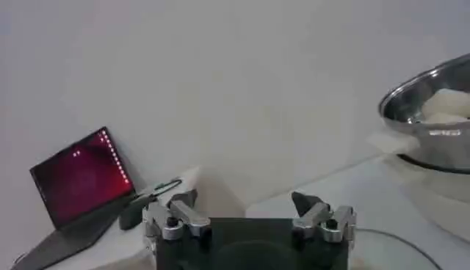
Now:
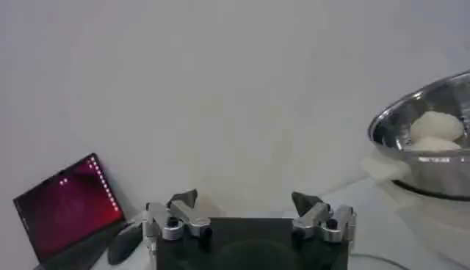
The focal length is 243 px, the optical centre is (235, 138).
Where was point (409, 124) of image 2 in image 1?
[421, 102]
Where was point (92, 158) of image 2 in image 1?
[103, 132]
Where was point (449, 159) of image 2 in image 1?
[460, 132]
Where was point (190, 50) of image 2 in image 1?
[201, 24]
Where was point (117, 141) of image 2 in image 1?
[128, 115]
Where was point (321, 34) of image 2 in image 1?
[336, 9]
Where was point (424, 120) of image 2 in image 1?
[438, 97]
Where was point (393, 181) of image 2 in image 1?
[399, 156]
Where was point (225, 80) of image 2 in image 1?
[236, 55]
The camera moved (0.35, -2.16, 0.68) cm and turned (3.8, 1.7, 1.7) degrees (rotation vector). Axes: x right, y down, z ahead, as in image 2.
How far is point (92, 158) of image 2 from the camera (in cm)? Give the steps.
Match in image 1: (103, 132)
Lens distortion: small
Corrected for the turn = (103, 132) rotated by (-3.8, -1.7, -1.7) degrees = (93, 152)
Disparity in y = 152 - 158 = -6 px, too small to triangulate
Depth by eye ≈ 79.3 cm
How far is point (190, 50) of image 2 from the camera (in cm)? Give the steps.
Match in image 1: (201, 24)
Lens distortion: small
Corrected for the turn = (201, 24) rotated by (-3.8, -1.7, -1.7) degrees = (192, 44)
Disparity in y = 44 - 50 = -6 px, too small to triangulate
Depth by eye ≈ 67.5 cm
